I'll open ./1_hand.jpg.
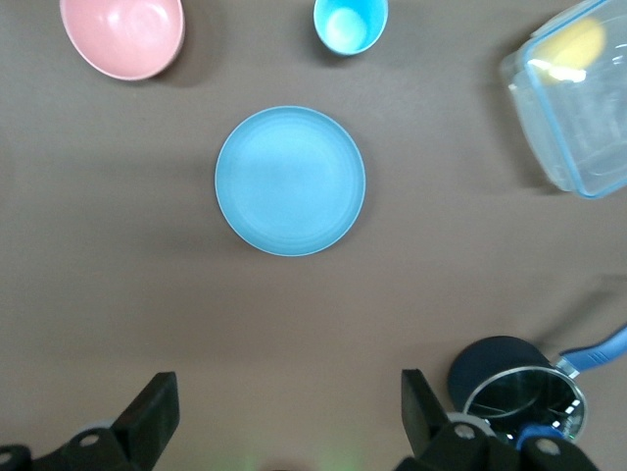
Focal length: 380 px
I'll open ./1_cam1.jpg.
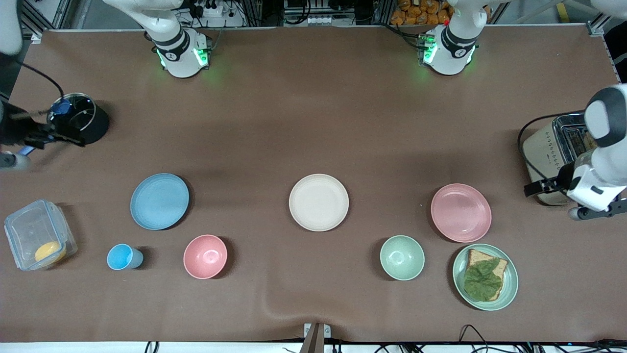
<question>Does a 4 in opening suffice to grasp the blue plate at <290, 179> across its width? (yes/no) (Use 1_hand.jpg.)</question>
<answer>no</answer>
